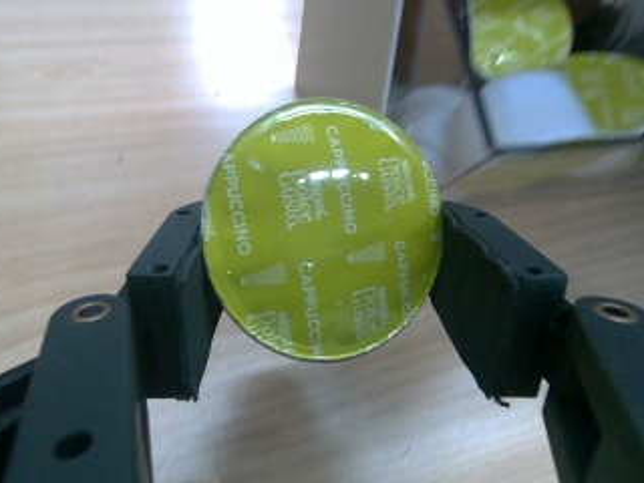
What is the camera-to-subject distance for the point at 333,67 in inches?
8.72

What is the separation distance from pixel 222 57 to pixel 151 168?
117 mm

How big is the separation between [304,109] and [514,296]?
1.86 inches

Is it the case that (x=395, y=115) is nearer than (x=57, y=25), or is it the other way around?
(x=395, y=115)

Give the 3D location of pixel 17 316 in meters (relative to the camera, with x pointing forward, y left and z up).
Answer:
(0.156, 0.113, -0.028)

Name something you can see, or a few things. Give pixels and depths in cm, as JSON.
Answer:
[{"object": "lime-green coffee capsule", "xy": [323, 228], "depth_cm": 7.7}]

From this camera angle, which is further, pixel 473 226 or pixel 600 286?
pixel 600 286

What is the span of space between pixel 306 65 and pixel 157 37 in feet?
0.391

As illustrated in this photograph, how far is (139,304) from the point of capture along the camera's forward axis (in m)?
0.067

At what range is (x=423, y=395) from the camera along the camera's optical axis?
0.161m

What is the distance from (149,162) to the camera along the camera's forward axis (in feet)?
0.714

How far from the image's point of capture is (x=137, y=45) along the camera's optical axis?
28.8cm

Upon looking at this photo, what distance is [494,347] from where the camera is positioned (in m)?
0.070

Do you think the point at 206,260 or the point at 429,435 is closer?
the point at 206,260

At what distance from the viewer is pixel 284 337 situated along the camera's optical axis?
8.0 cm

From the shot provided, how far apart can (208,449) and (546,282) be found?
0.386 feet

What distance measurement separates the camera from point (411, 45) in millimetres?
166

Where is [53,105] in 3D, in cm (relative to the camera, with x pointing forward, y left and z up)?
(23.5, 15.0, 7.6)
